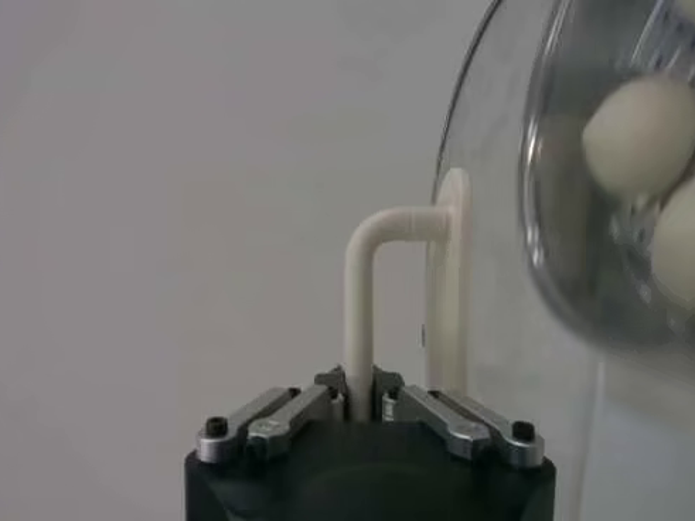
Q: What's the depth of the spot at [367, 184] in this frame?
(a) 0.586 metres
(b) 0.270 metres
(c) 1.269 metres
(d) 0.125 metres
A: a
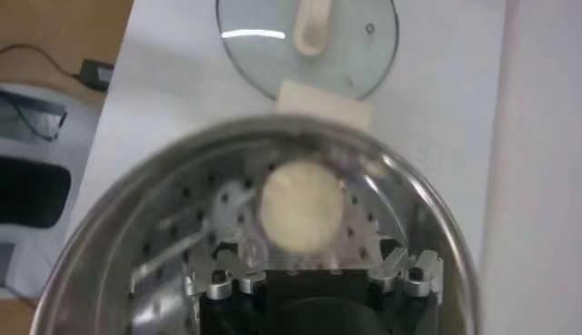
Q: What's the depth of the spot at [482, 285] in this frame?
(a) 0.447 metres
(b) 0.889 metres
A: a
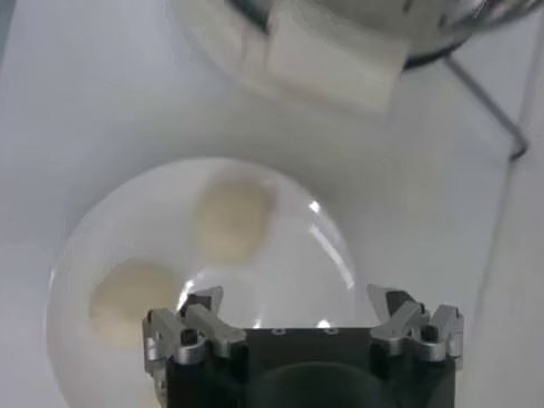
Q: What's the depth of the spot at [369, 74] in this frame?
(a) 0.345 metres
(b) 0.218 metres
A: b
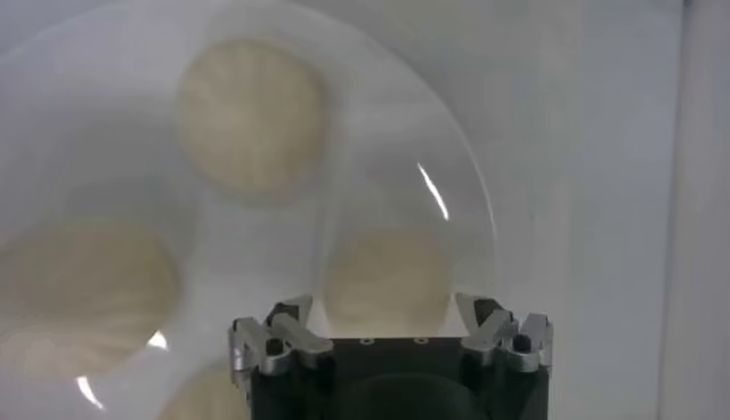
Q: What's the depth of the spot at [144, 132] in this frame?
(a) 0.205 metres
(b) 0.289 metres
A: a
